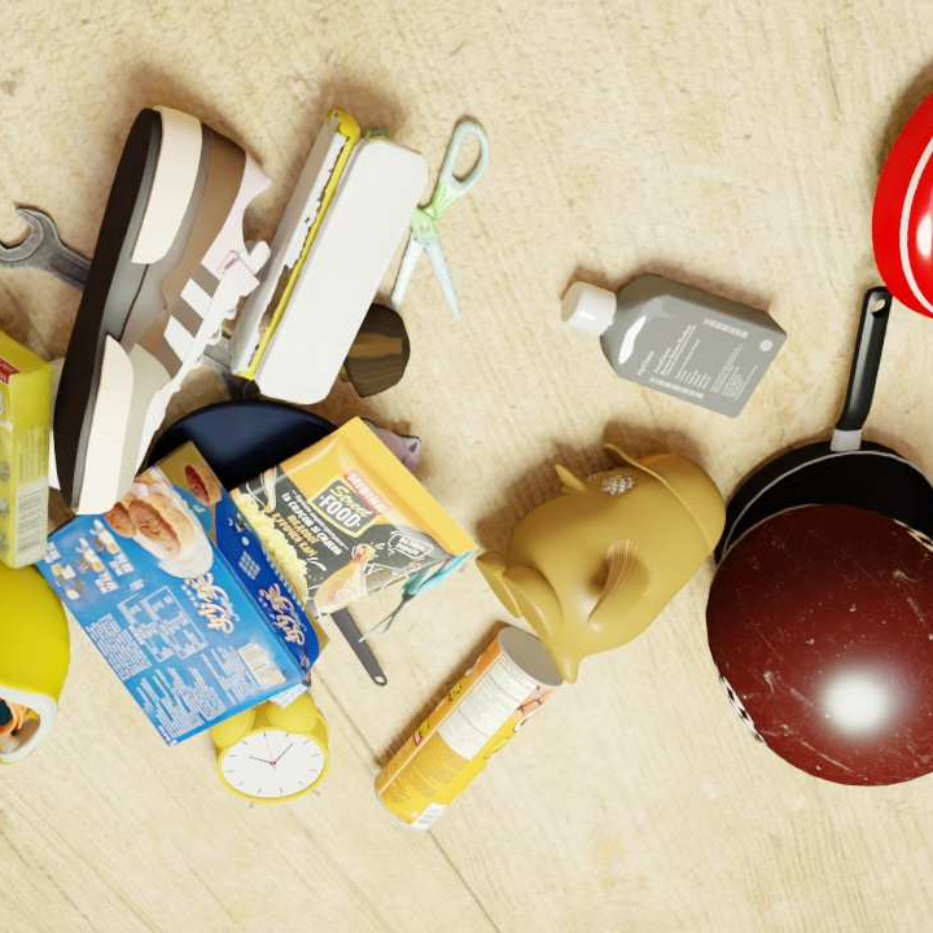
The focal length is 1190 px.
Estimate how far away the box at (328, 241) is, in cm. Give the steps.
Edge pixels: (382, 138), (267, 398)
Physical size parallel to the image plane ≈ 21.1 cm
Size in pixels = √((382 − 267)² + (398 − 138)²) = 284 px
Distance = focal length × physical size / size in pixels = 1190 × 21.1 / 284 = 88.4 cm
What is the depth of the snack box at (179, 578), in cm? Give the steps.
Edge pixels: (136, 476), (287, 701)
Physical size parallel to the image plane ≈ 22.0 cm
Size in pixels = √((287 − 136)² + (701 − 476)²) = 271 px
Distance = focal length × physical size / size in pixels = 1190 × 22.0 / 271 = 96.6 cm
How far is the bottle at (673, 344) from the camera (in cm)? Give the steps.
Edge pixels: (563, 297), (766, 372)
Physical size parallel to the image plane ≈ 17.4 cm
Size in pixels = √((766 − 563)² + (372 − 297)²) = 216 px
Distance = focal length × physical size / size in pixels = 1190 × 17.4 / 216 = 95.9 cm
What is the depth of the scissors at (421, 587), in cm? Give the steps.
Edge pixels: (361, 639), (468, 551)
Physical size parallel to the image plane ≈ 12.0 cm
Size in pixels = √((468 − 361)² + (639 − 551)²) = 139 px
Distance = focal length × physical size / size in pixels = 1190 × 12.0 / 139 = 102.7 cm
